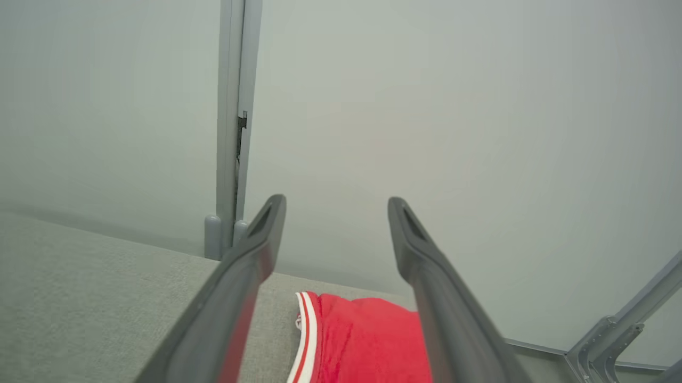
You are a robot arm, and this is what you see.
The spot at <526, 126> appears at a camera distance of 0.492 m.
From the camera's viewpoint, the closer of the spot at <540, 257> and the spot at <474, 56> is the spot at <474, 56>.
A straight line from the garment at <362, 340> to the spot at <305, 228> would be 0.396 m long.
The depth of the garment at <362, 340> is 0.243 m.
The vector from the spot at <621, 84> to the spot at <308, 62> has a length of 0.564 m.
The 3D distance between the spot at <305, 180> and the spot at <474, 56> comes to 0.390 m.
